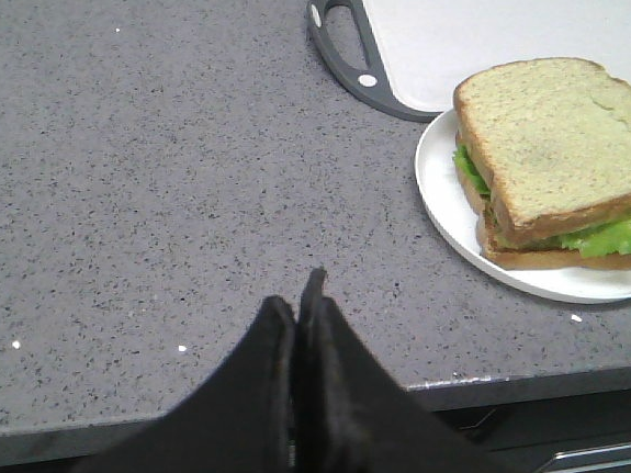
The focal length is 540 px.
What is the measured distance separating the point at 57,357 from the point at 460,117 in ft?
0.920

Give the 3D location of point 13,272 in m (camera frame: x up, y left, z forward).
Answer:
(-0.021, 0.178, 0.318)

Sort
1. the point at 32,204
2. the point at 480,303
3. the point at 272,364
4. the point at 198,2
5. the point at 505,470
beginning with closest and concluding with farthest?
the point at 505,470, the point at 272,364, the point at 480,303, the point at 32,204, the point at 198,2

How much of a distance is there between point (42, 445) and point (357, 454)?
26.1 centimetres

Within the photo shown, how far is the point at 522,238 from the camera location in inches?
11.84

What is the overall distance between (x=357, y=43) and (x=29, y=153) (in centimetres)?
28.8

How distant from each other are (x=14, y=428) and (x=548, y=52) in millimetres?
482

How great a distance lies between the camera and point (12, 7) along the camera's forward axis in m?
0.493

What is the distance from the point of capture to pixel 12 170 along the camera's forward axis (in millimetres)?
367

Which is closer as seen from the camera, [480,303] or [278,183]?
[480,303]

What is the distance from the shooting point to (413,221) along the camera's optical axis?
14.10 inches

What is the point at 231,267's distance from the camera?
1.077ft

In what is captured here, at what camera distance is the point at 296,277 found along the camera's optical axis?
326 mm

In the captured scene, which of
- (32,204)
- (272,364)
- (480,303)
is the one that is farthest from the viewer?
(32,204)

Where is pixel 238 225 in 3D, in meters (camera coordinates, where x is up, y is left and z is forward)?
(0.007, 0.050, 0.348)

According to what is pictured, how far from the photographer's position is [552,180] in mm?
308

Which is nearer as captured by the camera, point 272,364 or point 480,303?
point 272,364

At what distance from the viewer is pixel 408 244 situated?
346mm

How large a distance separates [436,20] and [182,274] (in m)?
0.349

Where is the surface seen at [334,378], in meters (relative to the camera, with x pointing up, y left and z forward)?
(-0.022, -0.003, 0.087)

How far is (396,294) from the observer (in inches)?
12.69

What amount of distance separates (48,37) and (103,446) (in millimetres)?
361

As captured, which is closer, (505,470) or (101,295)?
(505,470)
